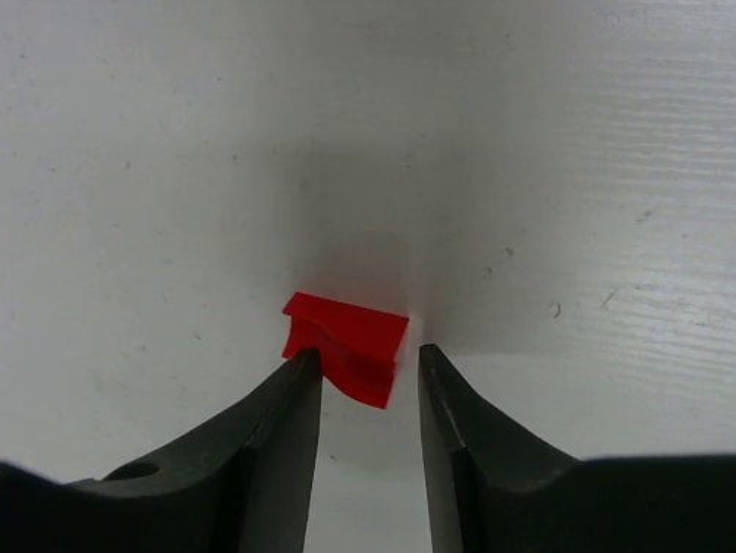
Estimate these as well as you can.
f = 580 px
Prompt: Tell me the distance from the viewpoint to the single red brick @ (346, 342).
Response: 14.6 cm

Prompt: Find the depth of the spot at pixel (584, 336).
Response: 14.0 cm

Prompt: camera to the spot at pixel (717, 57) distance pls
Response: 10.5 cm

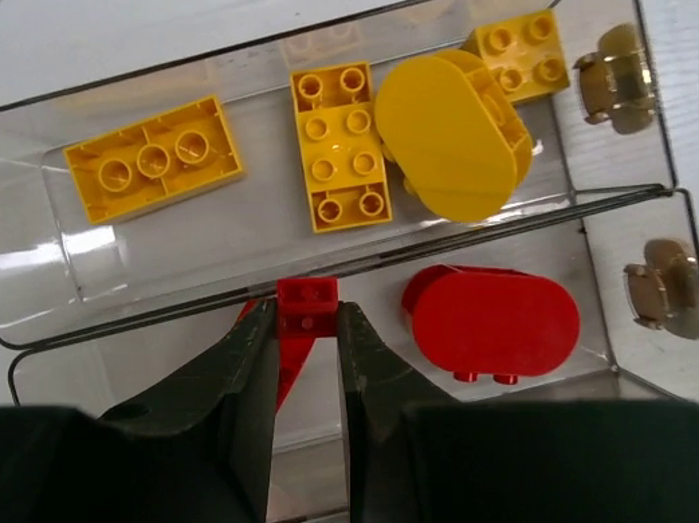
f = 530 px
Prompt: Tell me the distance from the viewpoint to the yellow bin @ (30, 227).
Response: 21.3 cm

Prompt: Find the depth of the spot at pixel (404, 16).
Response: 19.8 cm

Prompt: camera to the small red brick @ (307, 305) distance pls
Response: 14.4 cm

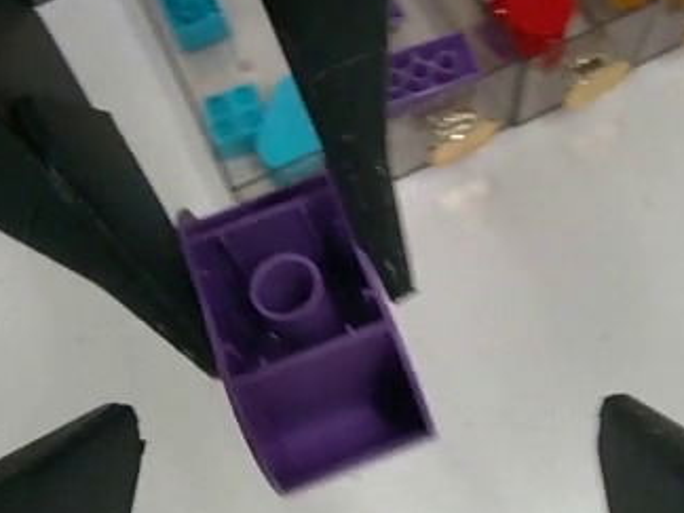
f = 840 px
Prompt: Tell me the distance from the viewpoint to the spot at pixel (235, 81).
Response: 50.6 cm

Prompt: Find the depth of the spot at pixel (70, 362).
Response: 45.2 cm

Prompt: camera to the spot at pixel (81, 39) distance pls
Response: 53.2 cm

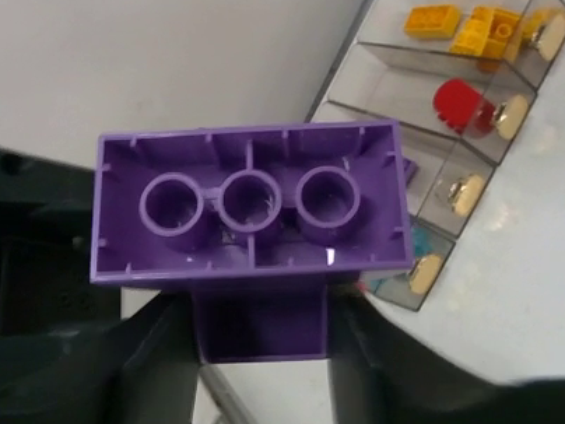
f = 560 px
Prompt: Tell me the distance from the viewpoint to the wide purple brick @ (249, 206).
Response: 12.1 cm

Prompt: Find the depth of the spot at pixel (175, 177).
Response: 11.5 cm

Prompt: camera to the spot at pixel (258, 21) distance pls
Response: 78.3 cm

